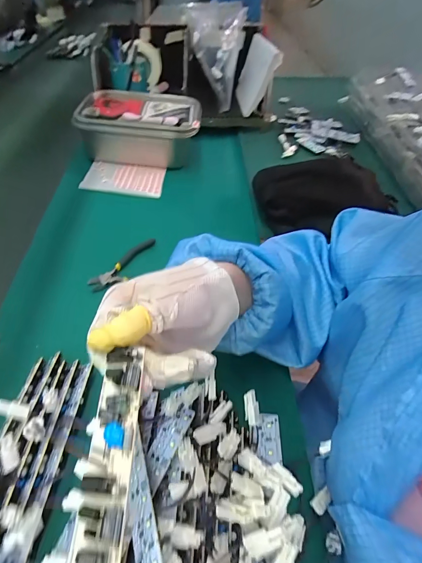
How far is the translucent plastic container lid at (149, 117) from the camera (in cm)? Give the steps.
Edges: (75, 109), (201, 120)
Actual span ≈ 25.1 cm
Span in pixels = sqrt((201 - 75)^2 + (120 - 109)^2) = 126 px
Focal length ≈ 330 px
Distance = focal length * actual span / span in pixels = 330 * 25.1 / 126 = 65.7 cm
